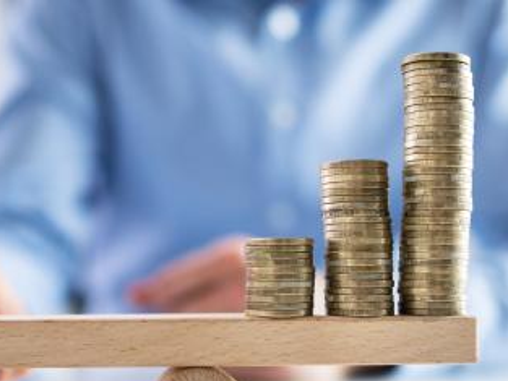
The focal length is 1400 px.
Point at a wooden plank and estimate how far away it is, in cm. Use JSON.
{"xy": [176, 339], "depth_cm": 47.9}
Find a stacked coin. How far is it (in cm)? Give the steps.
Position in the image: (435, 184)
Edges: (432, 313), (439, 54)
Span in the image = √((439 - 432)² + (313 - 54)²) = 259 px
Real span ≈ 8.9 cm
Distance = focal length · real span / span in the image = 1400 · 8.9 / 259 = 48.1 cm
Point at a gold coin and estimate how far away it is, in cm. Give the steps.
Position in the image: (435, 57)
Edges: (404, 57), (468, 57)
Span in the image = 468 - 404 = 64 px
Real span ≈ 2.2 cm
Distance = focal length · real span / span in the image = 1400 · 2.2 / 64 = 48.1 cm
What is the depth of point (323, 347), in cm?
48.2
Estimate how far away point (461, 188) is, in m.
0.484
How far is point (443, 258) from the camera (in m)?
0.482
